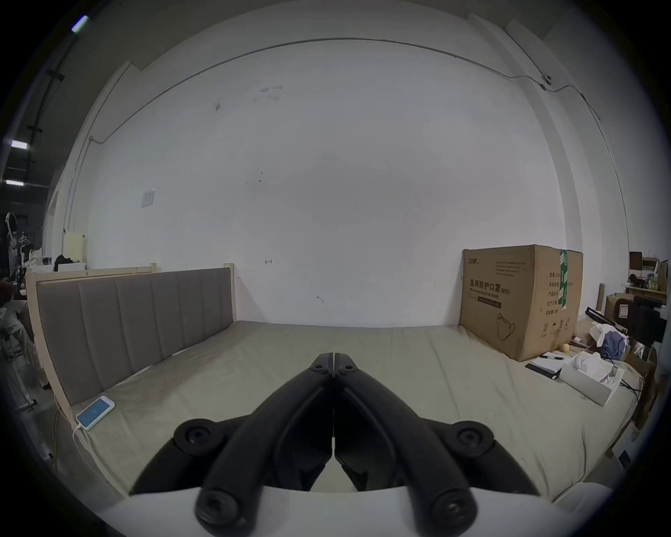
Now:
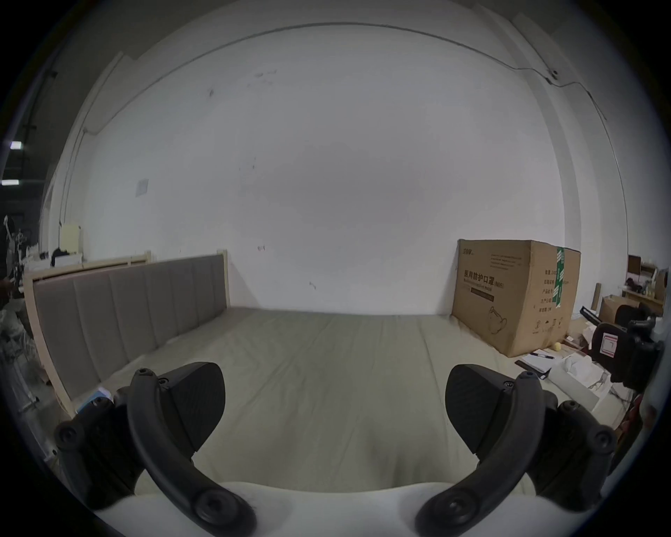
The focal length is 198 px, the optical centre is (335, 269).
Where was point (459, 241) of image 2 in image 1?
[464, 251]
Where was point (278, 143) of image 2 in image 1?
[284, 158]
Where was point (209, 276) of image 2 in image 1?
[216, 289]
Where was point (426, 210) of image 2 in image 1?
[431, 222]
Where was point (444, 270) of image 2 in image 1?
[450, 280]
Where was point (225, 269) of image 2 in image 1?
[231, 282]
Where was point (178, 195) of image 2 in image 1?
[184, 208]
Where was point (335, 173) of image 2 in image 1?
[341, 188]
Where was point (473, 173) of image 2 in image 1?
[474, 183]
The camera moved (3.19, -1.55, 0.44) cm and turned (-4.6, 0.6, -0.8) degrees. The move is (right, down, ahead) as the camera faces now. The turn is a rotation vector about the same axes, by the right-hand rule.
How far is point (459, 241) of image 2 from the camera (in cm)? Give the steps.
Match in image 1: (464, 251)
Lens distortion: too large to triangulate
Depth by eye ≈ 112.1 cm
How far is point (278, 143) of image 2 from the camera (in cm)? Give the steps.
Match in image 1: (284, 158)
Lens distortion: too large to triangulate
Depth by eye ≈ 110.0 cm
